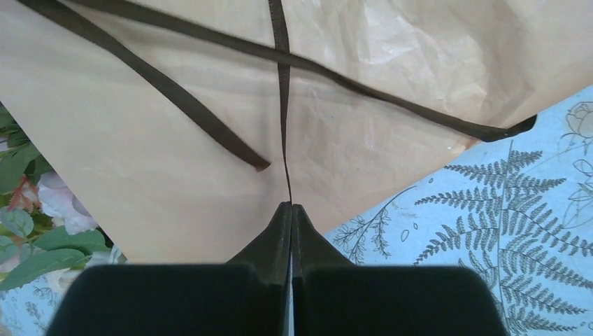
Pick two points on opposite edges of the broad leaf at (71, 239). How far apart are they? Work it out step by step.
Actual span ~ 4.2 cm
Edge pixels: (40, 236), (105, 243)
Span in the image = sqrt((105 - 40)**2 + (243 - 236)**2) = 65 px
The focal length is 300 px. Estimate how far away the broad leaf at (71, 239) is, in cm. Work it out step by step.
Depth = focal length * actual span / span in the image = 300 * 4.2 / 65 = 19.4 cm
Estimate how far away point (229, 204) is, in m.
0.173
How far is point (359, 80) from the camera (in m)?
0.134
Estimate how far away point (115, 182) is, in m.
0.172
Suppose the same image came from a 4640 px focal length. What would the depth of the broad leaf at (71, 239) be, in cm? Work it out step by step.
Depth = focal length * actual span / span in the image = 4640 * 4.2 / 65 = 299.8 cm
